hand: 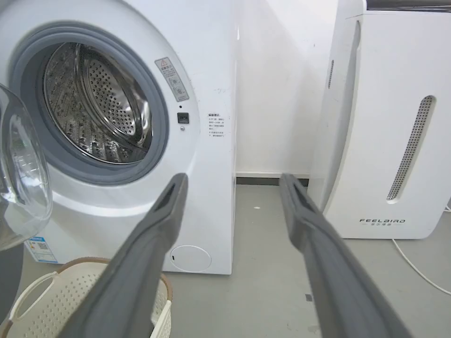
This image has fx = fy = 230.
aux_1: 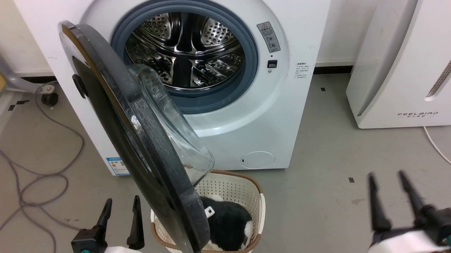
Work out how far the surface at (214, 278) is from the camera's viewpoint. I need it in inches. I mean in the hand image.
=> 26.7 inches
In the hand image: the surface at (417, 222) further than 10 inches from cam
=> yes
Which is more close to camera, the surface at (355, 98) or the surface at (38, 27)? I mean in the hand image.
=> the surface at (38, 27)
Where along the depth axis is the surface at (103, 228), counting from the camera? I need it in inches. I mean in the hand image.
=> 23.5 inches
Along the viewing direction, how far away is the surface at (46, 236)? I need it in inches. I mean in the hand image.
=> 24.9 inches
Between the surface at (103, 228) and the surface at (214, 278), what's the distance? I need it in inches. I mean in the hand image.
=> 13.3 inches
